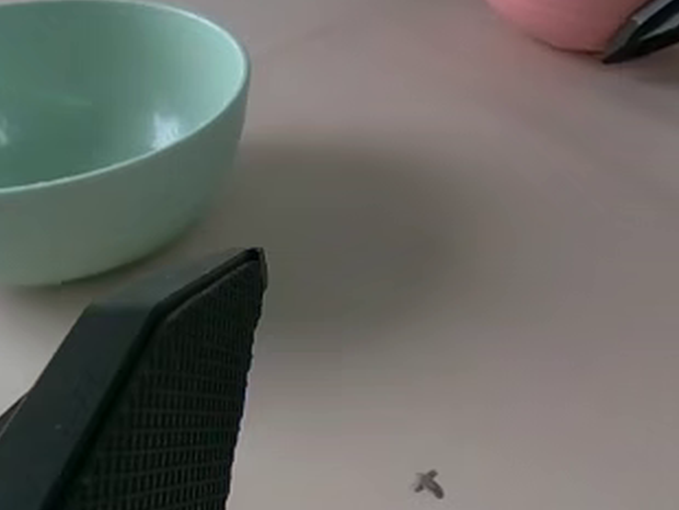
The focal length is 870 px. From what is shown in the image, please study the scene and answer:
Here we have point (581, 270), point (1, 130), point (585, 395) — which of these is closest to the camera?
point (585, 395)

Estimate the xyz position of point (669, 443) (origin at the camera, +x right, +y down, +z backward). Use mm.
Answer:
(89, 51, -226)

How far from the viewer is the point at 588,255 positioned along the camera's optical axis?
0.958 feet

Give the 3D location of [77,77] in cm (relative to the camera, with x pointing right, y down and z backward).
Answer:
(-10.2, -7.1, -35.8)

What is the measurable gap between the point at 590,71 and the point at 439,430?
0.767ft

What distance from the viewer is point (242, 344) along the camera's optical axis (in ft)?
0.326

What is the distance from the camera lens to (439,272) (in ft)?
0.955

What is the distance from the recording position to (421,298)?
28.0 centimetres

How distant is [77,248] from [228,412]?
0.639 feet

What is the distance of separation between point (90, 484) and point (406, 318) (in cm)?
21.0

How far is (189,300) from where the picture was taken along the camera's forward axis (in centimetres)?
8.6

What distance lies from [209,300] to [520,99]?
12.51 inches

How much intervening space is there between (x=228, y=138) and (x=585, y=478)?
0.510 feet

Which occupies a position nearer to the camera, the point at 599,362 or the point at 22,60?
the point at 599,362

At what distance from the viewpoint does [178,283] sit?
0.089 metres

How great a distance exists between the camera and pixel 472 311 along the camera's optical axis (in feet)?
0.899

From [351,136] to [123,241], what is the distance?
0.380 feet

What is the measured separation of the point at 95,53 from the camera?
35.8cm

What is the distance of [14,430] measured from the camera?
7.1cm

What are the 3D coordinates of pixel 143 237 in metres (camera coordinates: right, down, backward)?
(-0.061, -0.006, -0.289)

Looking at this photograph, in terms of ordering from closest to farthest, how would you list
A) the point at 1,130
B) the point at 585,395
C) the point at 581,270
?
the point at 585,395
the point at 581,270
the point at 1,130

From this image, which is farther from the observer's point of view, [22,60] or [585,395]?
[22,60]

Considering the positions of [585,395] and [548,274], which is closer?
[585,395]
